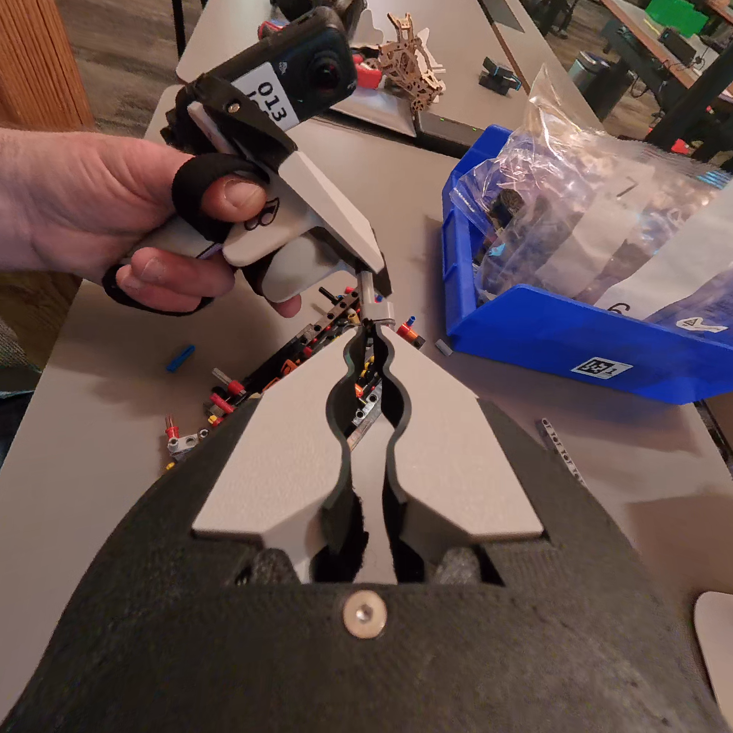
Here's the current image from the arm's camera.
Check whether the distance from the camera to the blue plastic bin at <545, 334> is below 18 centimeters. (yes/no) no
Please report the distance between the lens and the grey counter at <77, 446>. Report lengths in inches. about 8.5 inches
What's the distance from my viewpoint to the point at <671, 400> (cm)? about 37.5 centimeters
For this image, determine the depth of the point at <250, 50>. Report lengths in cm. about 21.0 centimeters
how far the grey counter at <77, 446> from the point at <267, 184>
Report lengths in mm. about 188 millimeters
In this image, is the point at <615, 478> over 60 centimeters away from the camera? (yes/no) no
